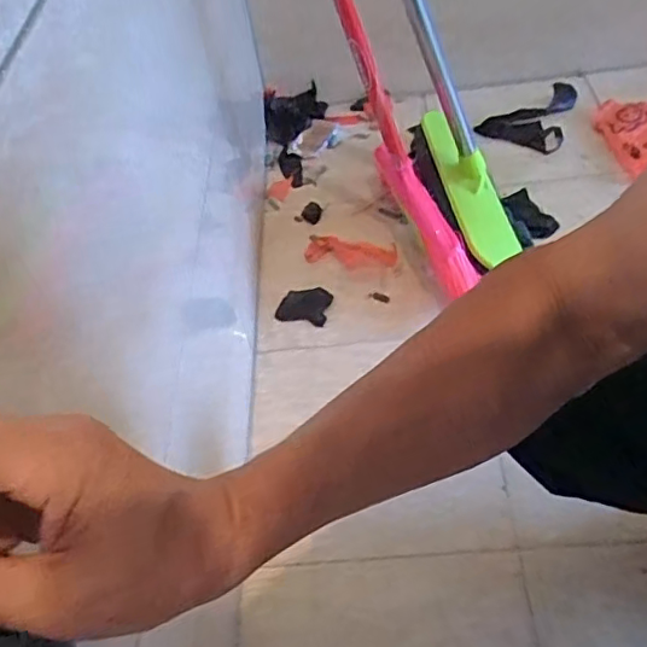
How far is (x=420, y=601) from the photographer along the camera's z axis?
700mm

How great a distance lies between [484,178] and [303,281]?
0.30 meters

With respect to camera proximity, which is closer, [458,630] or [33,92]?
[33,92]

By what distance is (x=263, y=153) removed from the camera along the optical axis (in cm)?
125.9

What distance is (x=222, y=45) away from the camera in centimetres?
110.1

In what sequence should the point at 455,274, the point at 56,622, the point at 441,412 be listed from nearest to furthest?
the point at 56,622 < the point at 441,412 < the point at 455,274

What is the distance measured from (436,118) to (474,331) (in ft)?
2.62

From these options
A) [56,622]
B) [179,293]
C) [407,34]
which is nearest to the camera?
[56,622]

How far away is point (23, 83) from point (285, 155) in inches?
34.44

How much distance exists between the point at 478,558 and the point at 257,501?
502mm

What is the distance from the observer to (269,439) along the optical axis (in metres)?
0.86

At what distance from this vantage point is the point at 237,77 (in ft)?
3.85

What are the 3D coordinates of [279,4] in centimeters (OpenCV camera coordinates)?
(-7.4, -53.9, 116.9)

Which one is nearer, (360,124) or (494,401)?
(494,401)

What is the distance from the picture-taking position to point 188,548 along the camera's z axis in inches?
9.93

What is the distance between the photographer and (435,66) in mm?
892

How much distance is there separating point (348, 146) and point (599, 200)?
434 mm

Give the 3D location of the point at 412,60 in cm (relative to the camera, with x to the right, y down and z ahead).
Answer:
(16.0, -47.2, 124.5)

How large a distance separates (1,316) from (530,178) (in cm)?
89.4

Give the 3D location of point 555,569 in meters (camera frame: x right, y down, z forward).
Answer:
(0.234, 0.247, 0.697)

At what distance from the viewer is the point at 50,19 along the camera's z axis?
1.326 ft

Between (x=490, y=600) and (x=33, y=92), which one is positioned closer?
(x=33, y=92)

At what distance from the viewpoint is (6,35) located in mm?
357
